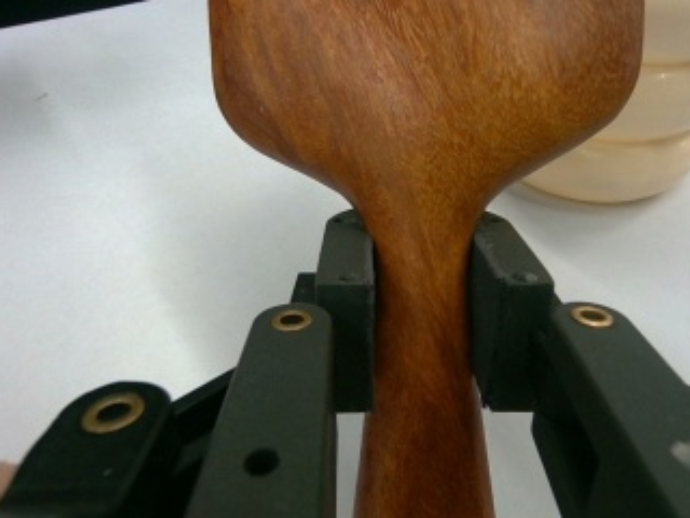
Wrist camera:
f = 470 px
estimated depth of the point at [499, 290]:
7.1 centimeters
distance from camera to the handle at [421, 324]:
8.1 centimeters
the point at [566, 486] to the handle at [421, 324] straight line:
3.2 centimeters
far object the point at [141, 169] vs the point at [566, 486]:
the point at [141, 169]
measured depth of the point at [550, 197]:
21.6 centimeters
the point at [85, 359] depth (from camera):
17.1 centimeters
